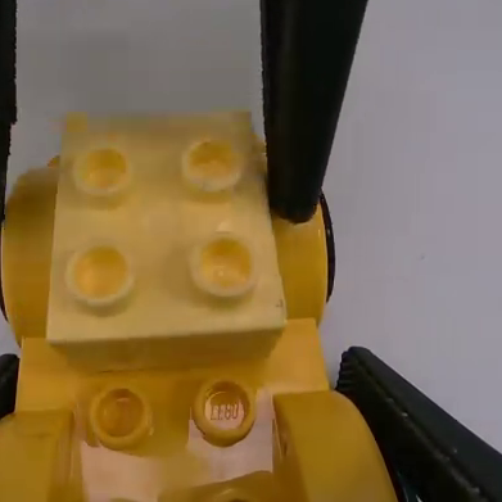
### In a y-up frame laid over the photo, is the y component of the offset vector from the yellow car chassis at [304, 362] toward the four-studded block at [166, 271] positive or negative?
1. negative
2. positive
2

### In standard image coordinates, where y grows downward, which of the yellow car chassis at [304, 362] or the four-studded block at [166, 271] has the smaller y value?
1. the yellow car chassis
2. the four-studded block
2

### If the four-studded block at [166, 271] were nudged away from the picture's centre line, which way would it travel, right or left?
1. right
2. left
2

### The gripper is over the four-studded block at [166, 271] and must go to the yellow car chassis at [304, 362]. Which way across the image should it move, left or right?
1. right
2. left
1

